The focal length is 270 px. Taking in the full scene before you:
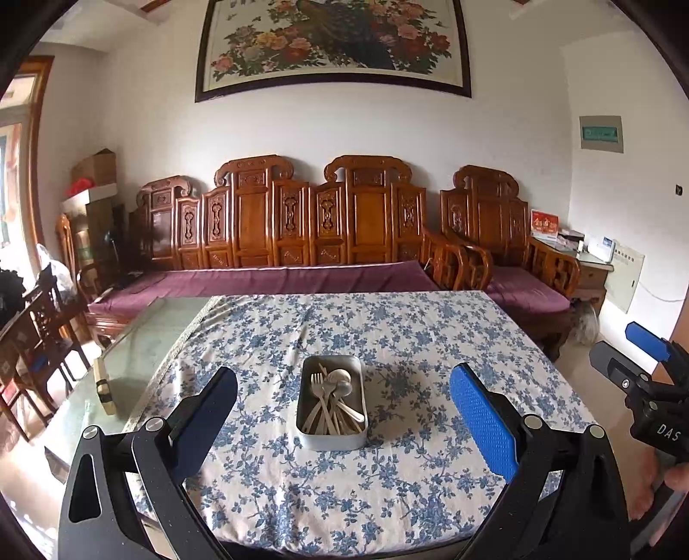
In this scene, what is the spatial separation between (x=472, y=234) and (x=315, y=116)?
1.22 metres

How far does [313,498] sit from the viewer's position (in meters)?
0.32

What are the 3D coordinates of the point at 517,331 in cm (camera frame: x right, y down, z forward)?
(55.4, 12.2, 71.0)

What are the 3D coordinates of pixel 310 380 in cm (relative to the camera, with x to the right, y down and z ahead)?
(-7.3, 18.7, 54.3)

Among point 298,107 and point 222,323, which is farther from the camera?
point 298,107

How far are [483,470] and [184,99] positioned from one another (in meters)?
2.27

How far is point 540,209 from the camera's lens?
1.52 m

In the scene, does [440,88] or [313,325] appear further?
[440,88]

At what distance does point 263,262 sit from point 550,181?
7.122 ft

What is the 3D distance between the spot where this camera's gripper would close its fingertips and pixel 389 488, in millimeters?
349

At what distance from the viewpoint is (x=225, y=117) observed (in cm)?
129.2

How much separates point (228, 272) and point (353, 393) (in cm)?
121.2

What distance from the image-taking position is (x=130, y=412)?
412 mm

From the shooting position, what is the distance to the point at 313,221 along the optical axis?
151.1cm

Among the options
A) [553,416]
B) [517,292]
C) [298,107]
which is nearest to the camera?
[553,416]

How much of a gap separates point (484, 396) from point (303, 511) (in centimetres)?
37.6

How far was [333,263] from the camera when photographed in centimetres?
156.3

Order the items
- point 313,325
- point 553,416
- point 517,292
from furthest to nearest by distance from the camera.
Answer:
point 517,292 > point 313,325 > point 553,416

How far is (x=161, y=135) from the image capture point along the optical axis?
1.28 m

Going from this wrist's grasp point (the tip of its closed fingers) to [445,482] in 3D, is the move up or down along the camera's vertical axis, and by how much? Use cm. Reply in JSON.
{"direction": "down", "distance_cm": 27.7}

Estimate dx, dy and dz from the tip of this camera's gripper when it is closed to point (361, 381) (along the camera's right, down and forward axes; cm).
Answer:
(3.4, 14.1, 37.7)

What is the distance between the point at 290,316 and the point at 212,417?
0.74 m

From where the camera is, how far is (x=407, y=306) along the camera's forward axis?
867 mm

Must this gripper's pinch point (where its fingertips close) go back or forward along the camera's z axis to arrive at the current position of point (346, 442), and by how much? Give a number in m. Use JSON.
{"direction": "forward", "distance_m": 0.259}

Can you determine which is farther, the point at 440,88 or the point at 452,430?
the point at 440,88

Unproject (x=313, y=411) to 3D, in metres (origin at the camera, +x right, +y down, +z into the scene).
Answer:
(-0.057, 0.221, 0.461)

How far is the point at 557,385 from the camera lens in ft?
1.58
